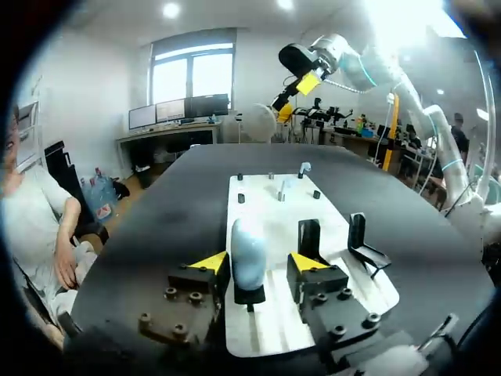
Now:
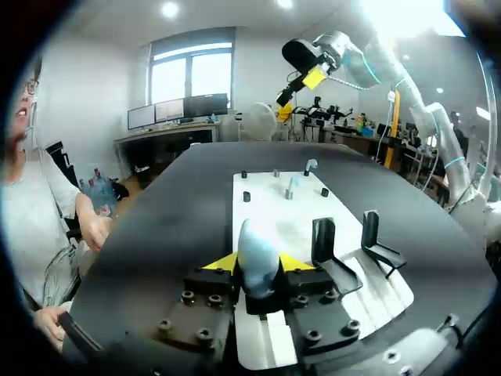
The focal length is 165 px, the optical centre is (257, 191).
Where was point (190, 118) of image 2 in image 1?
[191, 118]
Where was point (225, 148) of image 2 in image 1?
[223, 150]
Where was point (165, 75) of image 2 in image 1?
[166, 75]
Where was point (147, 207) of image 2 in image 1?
[148, 207]
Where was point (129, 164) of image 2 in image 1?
[130, 163]
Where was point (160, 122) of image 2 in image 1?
[160, 122]
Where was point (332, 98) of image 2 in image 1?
[332, 99]
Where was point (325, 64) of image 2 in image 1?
[319, 69]
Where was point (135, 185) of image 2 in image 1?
[136, 184]
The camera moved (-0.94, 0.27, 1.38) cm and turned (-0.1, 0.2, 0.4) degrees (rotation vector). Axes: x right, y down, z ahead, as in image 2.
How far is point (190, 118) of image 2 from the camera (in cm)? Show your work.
In image 1: (191, 118)
Lens distortion: too large to triangulate
Depth ≈ 213.4 cm
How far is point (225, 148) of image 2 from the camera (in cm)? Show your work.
In image 1: (223, 150)
Lens distortion: small
Corrected for the turn = (223, 150) rotated by (0.1, -0.2, -0.4) degrees = (222, 150)
Disparity in x = 222 - 225 = -3 px, too small to triangulate
Depth ≈ 53.6 cm
